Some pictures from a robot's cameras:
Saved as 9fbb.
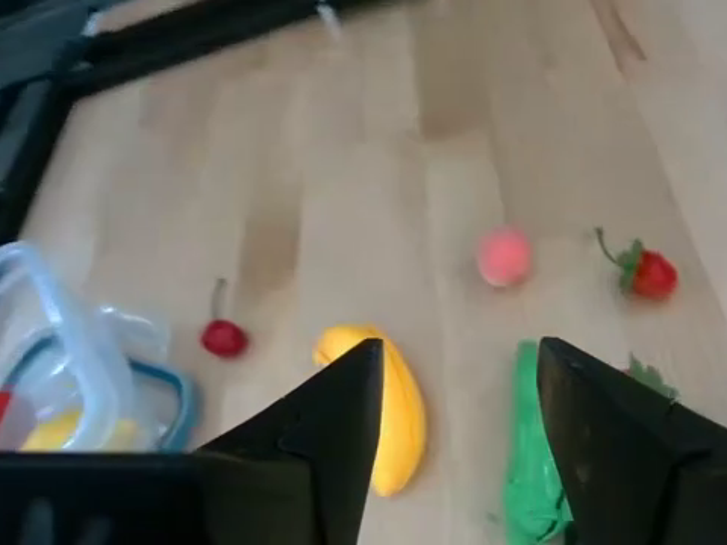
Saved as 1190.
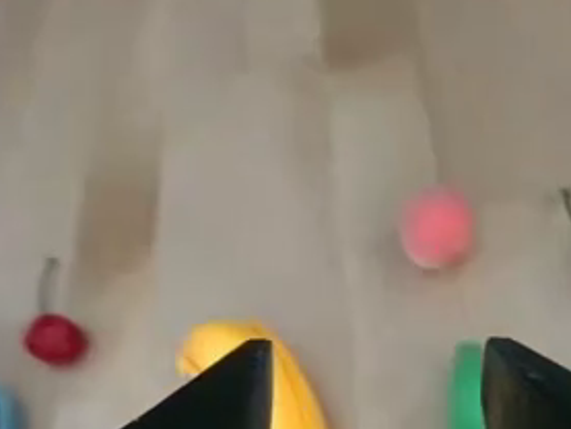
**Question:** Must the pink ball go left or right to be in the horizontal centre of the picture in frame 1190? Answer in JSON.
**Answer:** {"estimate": "left"}

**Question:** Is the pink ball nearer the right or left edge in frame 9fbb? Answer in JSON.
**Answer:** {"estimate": "right"}

